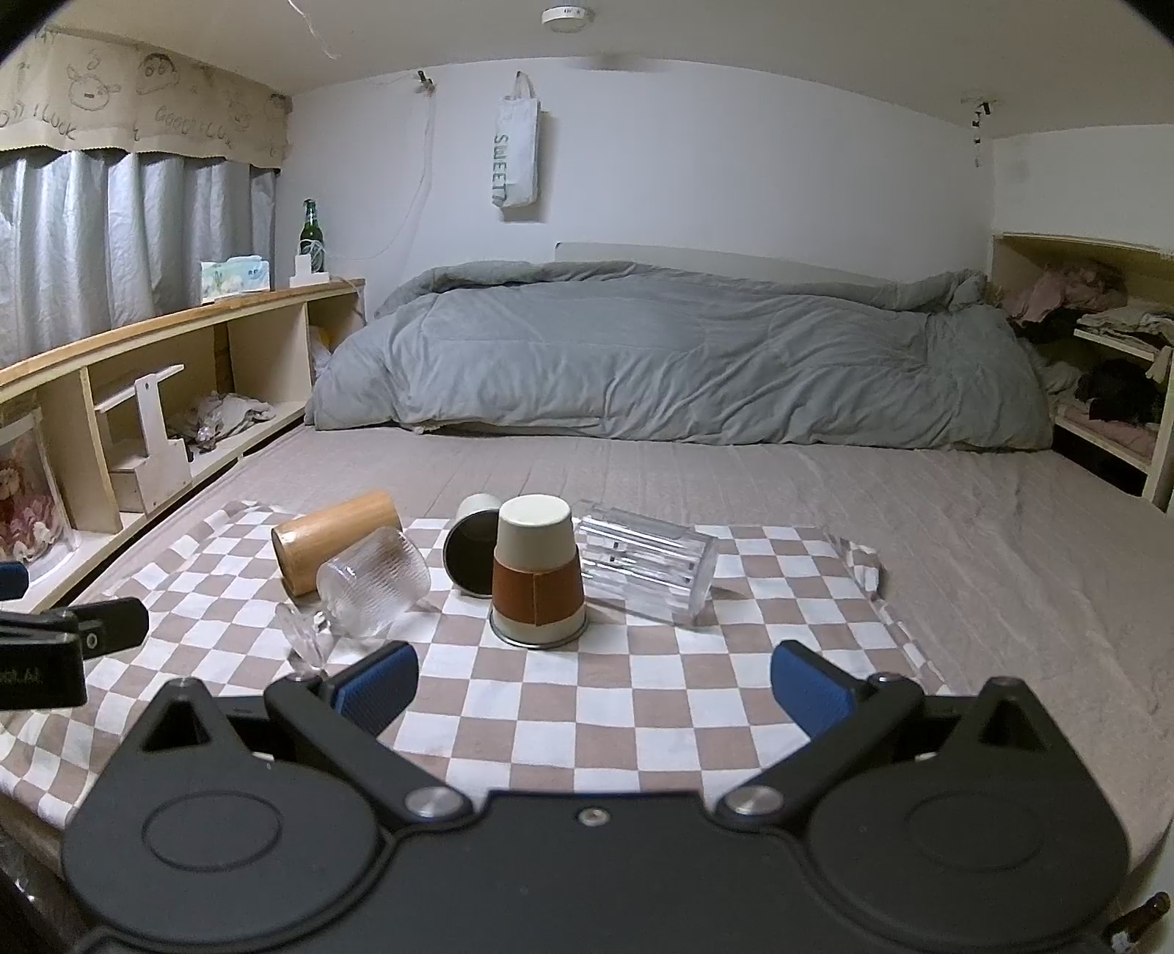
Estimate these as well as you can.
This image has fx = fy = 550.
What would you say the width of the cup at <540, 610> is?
2.7 inches
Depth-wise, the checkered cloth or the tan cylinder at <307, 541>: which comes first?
The checkered cloth
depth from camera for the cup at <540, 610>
16.4 inches
